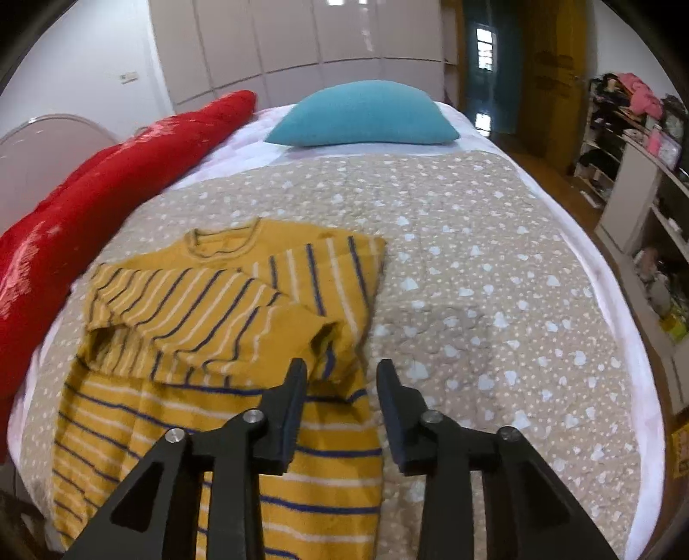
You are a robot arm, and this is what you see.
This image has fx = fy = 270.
Find a beige quilt. Give the pixel, then the depth in centimetres. Answer N/A if you can't see it.
Answer:
495,301, 23.7 cm
Order the small mustard-yellow sweater at 224,344 and the spot at pixel 485,185 by distance to the camera: which is closest? Answer N/A if you can't see it.
Answer:
small mustard-yellow sweater at 224,344
The spot at pixel 214,172 is how far from the camera? Use centimetres. Just the number.
Answer:
55.1
What's the distance to the teal pillow from the camera position? Use centimetres. Just the number. Answer N/A if you can't see it.
Answer:
50.8
is the spot at pixel 350,275 closer than 10 cm to the camera
Answer:
no
